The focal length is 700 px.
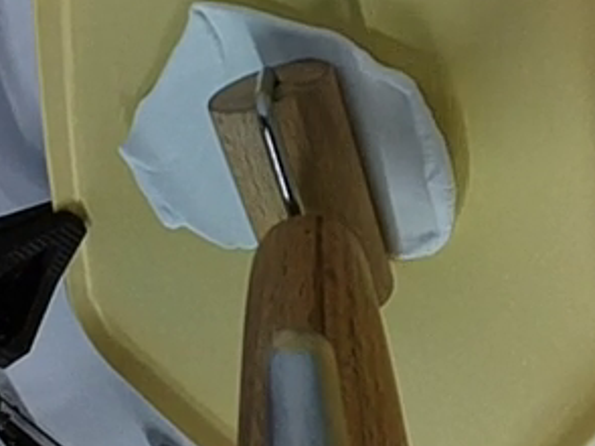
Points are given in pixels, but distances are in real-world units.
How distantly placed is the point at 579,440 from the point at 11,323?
25.4 cm

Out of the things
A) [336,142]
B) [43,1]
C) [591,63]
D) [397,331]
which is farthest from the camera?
[43,1]

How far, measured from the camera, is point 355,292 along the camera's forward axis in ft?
0.379

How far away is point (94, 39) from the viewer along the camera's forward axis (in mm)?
225

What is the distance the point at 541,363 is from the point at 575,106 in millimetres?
72

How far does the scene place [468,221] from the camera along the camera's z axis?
0.519 feet

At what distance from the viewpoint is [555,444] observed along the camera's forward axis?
0.179m

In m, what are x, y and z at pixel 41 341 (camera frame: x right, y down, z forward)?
(-0.184, 0.087, 0.477)

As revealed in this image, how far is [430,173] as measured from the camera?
5.87 inches

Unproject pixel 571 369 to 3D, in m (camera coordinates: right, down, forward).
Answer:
(0.067, 0.038, 0.161)

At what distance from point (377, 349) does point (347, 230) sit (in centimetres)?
3.2

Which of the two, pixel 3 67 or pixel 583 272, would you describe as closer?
pixel 583 272

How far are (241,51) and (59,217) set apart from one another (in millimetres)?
161

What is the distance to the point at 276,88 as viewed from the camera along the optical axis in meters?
0.141

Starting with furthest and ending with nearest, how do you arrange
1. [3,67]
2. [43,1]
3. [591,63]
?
1. [3,67]
2. [43,1]
3. [591,63]

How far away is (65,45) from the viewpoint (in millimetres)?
238

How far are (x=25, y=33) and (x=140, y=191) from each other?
3.23 inches

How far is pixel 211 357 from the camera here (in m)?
0.290

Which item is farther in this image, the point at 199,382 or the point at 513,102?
the point at 199,382

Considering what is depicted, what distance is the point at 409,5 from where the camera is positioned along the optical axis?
13.8cm

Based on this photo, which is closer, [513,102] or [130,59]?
[513,102]

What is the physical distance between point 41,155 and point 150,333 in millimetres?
96

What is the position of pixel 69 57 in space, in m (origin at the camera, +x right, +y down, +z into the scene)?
(-0.084, -0.058, 0.241)
